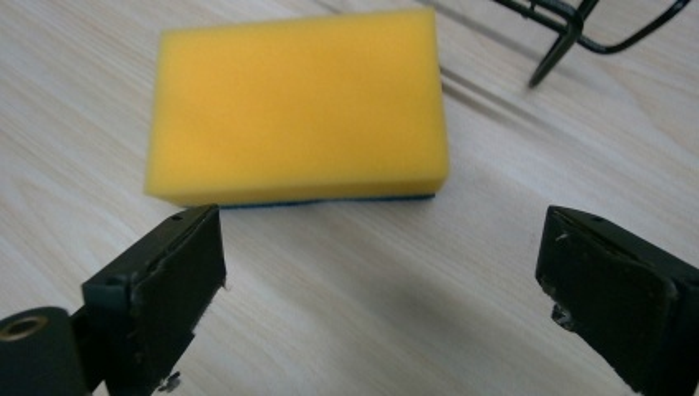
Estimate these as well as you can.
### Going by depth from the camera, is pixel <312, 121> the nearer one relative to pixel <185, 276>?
no

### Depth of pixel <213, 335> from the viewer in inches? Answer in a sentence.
Measured from the camera, pixel <213, 335> is 5.9 inches away.

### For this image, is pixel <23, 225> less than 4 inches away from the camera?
no

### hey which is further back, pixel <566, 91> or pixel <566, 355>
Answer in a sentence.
Of pixel <566, 91> and pixel <566, 355>, the one farther from the camera is pixel <566, 91>.

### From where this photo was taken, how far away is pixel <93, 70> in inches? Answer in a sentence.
Seen from the camera, pixel <93, 70> lies at a depth of 7.3 inches.

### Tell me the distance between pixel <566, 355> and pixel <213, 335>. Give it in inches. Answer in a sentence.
Measured point to point, pixel <566, 355> and pixel <213, 335> are 5.6 inches apart.

